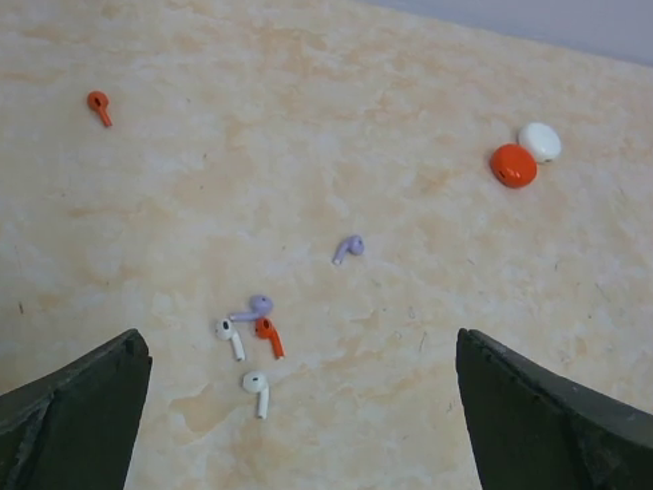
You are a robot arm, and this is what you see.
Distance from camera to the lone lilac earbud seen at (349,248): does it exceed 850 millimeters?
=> No
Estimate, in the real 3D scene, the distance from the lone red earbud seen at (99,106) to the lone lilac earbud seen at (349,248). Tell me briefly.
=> They're about 232 millimeters apart.
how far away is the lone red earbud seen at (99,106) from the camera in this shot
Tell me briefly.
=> 415 millimeters or so.
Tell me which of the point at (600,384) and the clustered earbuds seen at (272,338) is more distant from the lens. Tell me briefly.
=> The point at (600,384) is farther.
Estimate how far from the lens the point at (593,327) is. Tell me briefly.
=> Somewhere near 504 millimeters.
